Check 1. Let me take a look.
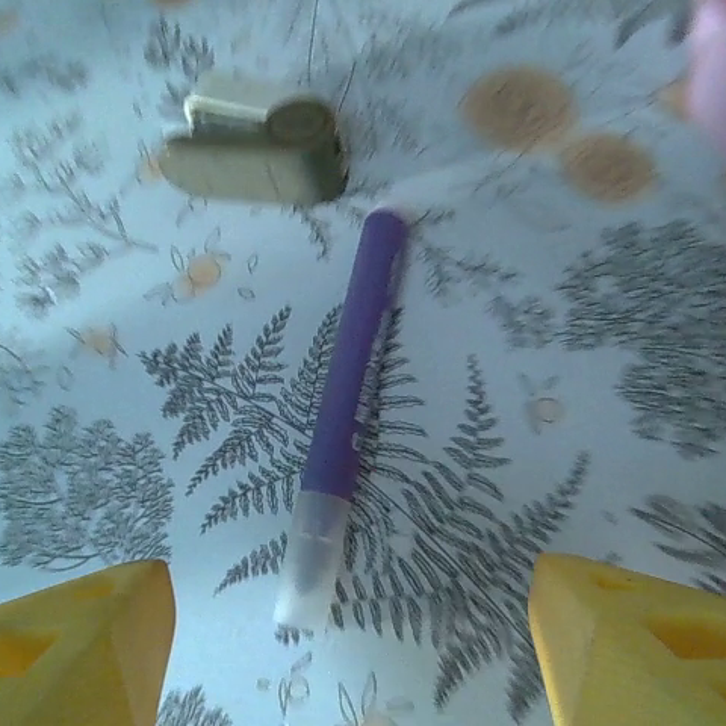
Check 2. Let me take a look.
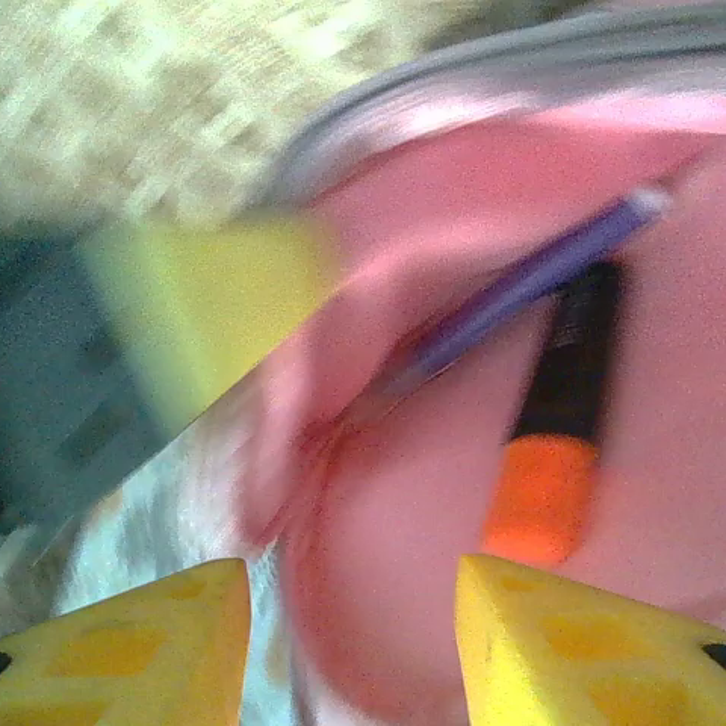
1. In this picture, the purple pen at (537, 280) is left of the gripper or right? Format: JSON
{"value": "right"}
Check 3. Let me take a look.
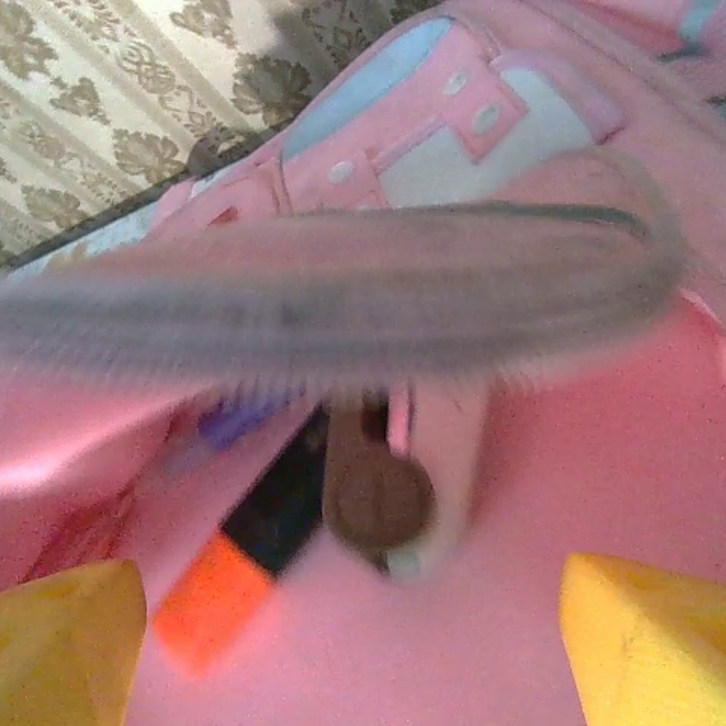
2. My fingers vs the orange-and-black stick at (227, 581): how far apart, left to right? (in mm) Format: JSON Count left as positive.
{"left_mm": 36}
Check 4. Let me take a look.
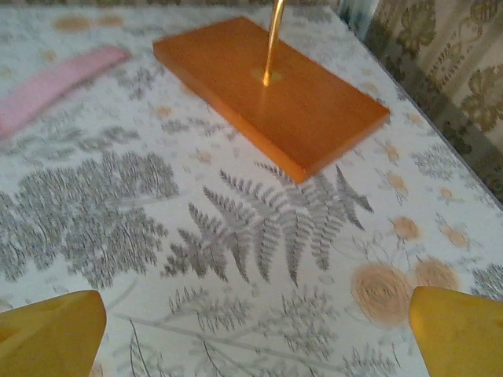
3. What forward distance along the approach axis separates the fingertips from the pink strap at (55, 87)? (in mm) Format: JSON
{"value_mm": 205}
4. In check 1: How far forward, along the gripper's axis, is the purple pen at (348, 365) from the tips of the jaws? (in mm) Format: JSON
{"value_mm": 91}
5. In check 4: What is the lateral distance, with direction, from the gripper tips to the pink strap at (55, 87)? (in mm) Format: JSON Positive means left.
{"left_mm": 170}
